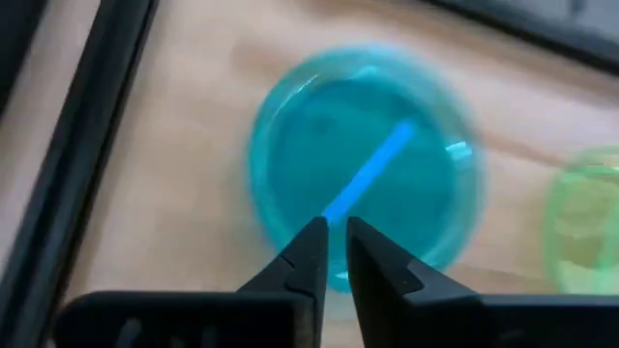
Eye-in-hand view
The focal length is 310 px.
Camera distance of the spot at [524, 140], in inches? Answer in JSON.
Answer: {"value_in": 9.4}
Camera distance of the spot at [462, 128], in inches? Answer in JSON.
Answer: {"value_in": 9.0}
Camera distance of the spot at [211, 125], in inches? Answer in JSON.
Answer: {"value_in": 7.5}
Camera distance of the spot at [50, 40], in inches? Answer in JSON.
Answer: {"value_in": 6.7}
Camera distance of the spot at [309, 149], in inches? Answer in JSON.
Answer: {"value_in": 7.9}
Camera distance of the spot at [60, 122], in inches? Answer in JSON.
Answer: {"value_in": 6.5}
